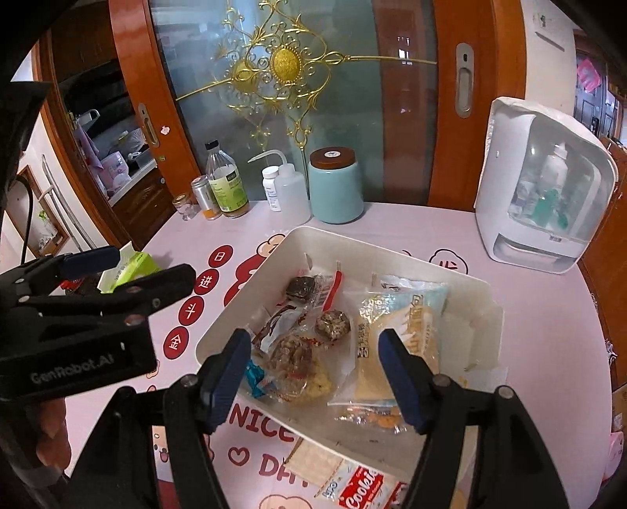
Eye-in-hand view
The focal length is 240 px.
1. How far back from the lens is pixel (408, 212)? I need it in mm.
approx. 482 mm
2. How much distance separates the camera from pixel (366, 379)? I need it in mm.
approx. 218 mm
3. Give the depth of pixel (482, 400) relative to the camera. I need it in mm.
approx. 65 mm
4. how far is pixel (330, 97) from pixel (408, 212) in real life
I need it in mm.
approx. 295 mm
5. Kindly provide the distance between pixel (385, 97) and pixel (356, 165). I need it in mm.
approx. 167 mm
